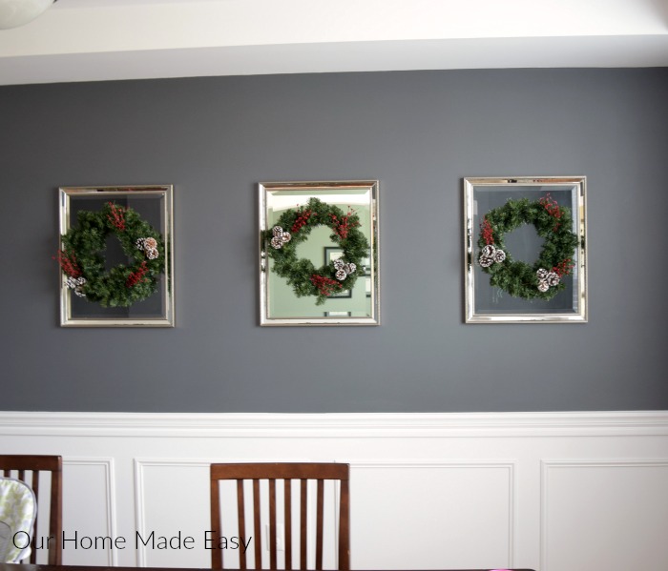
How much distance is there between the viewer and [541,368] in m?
2.40

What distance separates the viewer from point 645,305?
2385mm

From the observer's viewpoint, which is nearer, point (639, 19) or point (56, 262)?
point (639, 19)

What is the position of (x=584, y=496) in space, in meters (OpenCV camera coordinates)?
(1.12, 0.95, 2.38)

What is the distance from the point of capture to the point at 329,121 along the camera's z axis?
2.42m

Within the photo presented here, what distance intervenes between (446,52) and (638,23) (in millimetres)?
738

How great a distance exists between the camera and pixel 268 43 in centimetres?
213

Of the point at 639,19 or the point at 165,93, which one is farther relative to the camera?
the point at 165,93

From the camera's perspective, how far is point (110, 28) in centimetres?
218

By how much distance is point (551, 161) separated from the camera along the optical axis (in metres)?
2.39

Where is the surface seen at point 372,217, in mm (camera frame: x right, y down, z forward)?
(175, -306, 2396)

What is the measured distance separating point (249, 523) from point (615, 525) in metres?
1.65

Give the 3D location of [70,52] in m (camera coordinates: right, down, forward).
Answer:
(-1.08, -0.95, 2.17)

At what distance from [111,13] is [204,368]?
1560 millimetres

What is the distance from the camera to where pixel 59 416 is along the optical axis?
246 centimetres

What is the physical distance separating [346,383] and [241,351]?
51 cm

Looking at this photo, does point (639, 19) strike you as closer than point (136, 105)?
Yes

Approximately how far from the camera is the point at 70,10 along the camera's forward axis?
218cm

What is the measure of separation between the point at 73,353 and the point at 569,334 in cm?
228

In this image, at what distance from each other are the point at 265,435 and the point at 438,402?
800mm

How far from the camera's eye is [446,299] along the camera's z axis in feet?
7.91
